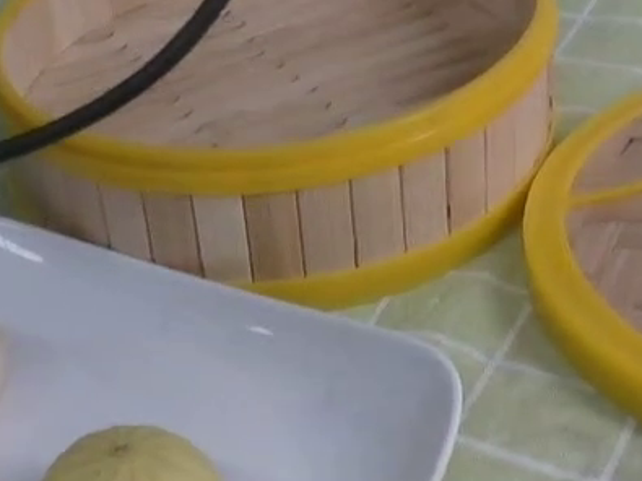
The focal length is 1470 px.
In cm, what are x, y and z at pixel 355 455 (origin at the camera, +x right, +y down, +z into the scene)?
(1.0, 6.7, 45.6)

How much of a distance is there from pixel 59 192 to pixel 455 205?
0.145 meters

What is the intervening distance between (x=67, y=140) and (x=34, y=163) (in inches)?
1.15

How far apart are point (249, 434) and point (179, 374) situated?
0.040 m

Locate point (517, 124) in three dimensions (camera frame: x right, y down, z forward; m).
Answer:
(0.071, -0.042, 0.545)

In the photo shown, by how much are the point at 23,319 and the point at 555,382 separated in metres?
0.188

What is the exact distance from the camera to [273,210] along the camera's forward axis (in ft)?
1.655

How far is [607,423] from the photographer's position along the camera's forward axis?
0.476 m

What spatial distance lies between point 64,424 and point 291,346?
80 millimetres

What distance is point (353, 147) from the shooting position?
49.6 centimetres

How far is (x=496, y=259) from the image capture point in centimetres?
54.9

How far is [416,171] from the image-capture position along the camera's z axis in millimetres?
514

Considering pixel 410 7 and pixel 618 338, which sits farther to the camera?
pixel 410 7

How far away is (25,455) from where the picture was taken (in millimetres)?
473

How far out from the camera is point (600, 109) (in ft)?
2.055

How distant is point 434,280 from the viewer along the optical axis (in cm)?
54.2

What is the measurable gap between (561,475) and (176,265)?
156 mm

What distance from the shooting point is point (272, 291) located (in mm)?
525

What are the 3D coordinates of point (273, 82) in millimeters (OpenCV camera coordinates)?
(-19, -65, 605)
